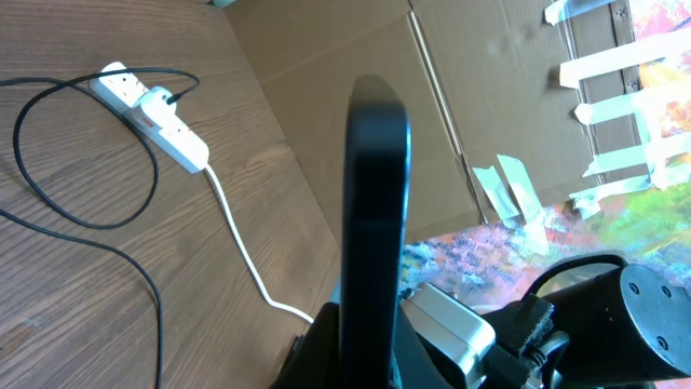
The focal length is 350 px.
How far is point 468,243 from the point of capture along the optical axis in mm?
1054

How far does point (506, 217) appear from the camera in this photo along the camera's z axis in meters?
0.989

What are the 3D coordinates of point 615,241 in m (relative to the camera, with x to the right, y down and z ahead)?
(0.752, 0.130, 0.969)

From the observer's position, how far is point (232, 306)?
2.024 feet

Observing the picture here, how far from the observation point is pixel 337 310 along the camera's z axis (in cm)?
8.4

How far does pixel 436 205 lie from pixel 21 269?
88.5 centimetres

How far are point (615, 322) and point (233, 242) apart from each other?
0.608m

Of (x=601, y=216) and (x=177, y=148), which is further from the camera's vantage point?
(x=601, y=216)

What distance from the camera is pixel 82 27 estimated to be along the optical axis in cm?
51.7

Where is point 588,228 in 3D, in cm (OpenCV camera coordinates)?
(67.8, 9.4, 97.1)

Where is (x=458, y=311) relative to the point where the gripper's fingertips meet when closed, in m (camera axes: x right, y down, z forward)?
(0.052, 0.019, 0.064)

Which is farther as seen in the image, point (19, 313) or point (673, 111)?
point (673, 111)

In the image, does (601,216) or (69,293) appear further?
(601,216)

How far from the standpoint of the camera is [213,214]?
0.644 m

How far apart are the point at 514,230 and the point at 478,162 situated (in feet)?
0.786

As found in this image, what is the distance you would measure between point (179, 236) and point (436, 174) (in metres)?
0.677

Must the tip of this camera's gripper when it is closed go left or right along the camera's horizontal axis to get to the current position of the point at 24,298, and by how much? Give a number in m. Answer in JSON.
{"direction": "left", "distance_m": 0.328}

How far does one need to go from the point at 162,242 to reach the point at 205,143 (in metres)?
0.238

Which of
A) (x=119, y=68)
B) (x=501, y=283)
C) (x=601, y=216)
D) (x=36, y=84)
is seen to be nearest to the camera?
(x=36, y=84)

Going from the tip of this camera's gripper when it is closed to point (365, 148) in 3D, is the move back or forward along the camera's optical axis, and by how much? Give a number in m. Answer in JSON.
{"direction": "back", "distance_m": 0.044}

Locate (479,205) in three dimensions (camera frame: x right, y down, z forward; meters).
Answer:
(0.377, 0.031, 0.989)

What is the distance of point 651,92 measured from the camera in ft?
2.656

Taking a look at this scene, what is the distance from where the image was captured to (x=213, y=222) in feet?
2.092

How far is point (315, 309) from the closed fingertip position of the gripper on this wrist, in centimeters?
81.5

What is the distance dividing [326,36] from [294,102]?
0.636 feet

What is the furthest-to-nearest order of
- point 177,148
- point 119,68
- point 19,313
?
point 177,148, point 119,68, point 19,313

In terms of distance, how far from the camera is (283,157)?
3.168 ft
